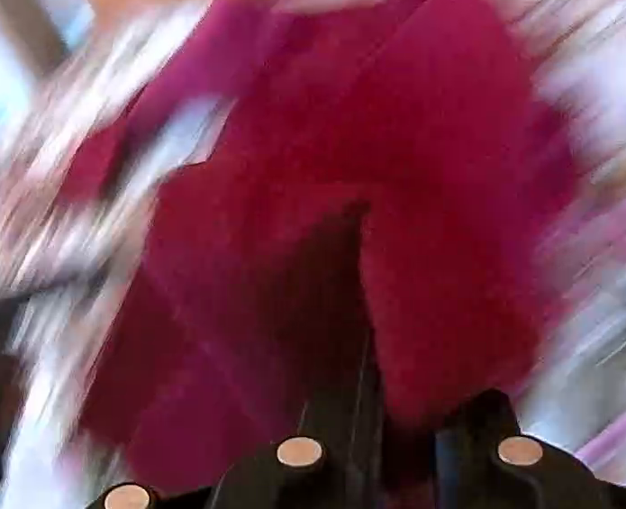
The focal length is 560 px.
Query: Please determine how far apart point (585, 67) and point (13, 158) are. Measure in m. No need to be exact. Digits only.
Result: 0.70
Query: Estimate the camera's range to point (13, 158). Measure in m. No need to be exact. Digits only.
Result: 0.68
Query: Ranking point (606, 386) and point (295, 454) by distance from the camera, which comes out farther?
Result: point (606, 386)
Query: depth check: point (177, 4) beyond point (585, 402)? Reply YES or NO.
Result: YES.
Query: What's the depth of point (603, 340) in this frame (m)? No need to be exact. Digits only.
Result: 0.25
